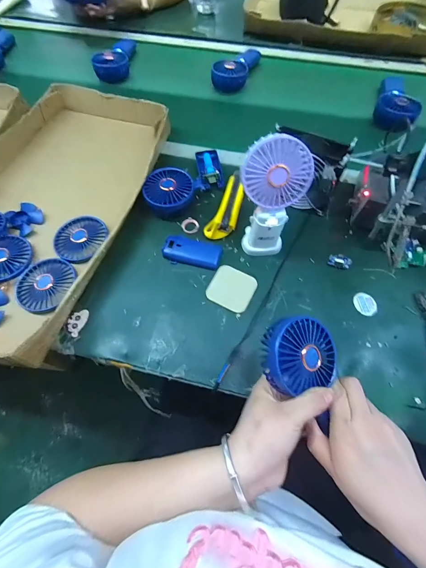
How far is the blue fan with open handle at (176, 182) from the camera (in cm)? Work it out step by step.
Edge pixels: (144, 200), (221, 168)
True size: about 15.3 cm
Size in pixels = sqrt((221 - 144)^2 + (200 - 168)^2) = 83 px
Focal length: about 280 px
Distance from the camera = focal length * true size / size in pixels = 280 * 15.3 / 83 = 51.6 cm
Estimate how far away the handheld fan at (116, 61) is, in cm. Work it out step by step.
Edge pixels: (91, 59), (132, 59)
True size: about 10.9 cm
Size in pixels = 132 - 91 = 41 px
Distance from the camera = focal length * true size / size in pixels = 280 * 10.9 / 41 = 74.4 cm
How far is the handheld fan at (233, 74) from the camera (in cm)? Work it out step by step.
Edge pixels: (211, 77), (260, 58)
True size: about 13.4 cm
Size in pixels = sqrt((260 - 211)^2 + (77 - 58)^2) = 53 px
Distance from the camera = focal length * true size / size in pixels = 280 * 13.4 / 53 = 70.8 cm
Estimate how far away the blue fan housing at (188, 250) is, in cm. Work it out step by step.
Edge pixels: (163, 245), (220, 258)
True size: about 9.6 cm
Size in pixels = sqrt((220 - 163)^2 + (258 - 245)^2) = 58 px
Distance from the camera = focal length * true size / size in pixels = 280 * 9.6 / 58 = 46.3 cm
